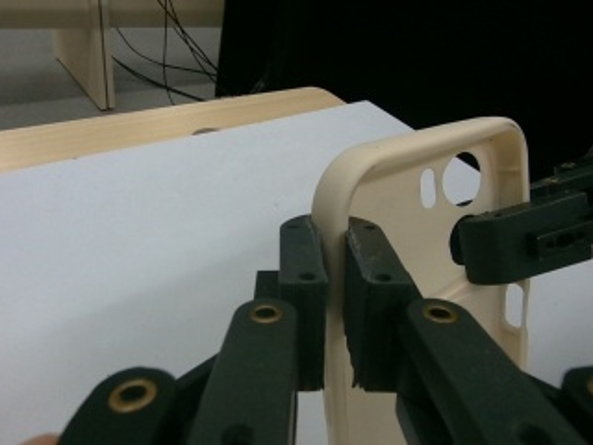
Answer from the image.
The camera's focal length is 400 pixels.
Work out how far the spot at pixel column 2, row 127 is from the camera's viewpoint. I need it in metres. I'd estimate 1.437 m.
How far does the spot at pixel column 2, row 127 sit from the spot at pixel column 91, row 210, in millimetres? Best guess: 1486 mm.
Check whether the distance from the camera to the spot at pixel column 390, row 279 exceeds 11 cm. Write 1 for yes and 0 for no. 0
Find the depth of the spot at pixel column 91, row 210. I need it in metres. It's about 0.308 m away.
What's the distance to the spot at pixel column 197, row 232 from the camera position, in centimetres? 31.5 cm.
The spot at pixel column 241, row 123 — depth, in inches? Depth: 19.5 in.
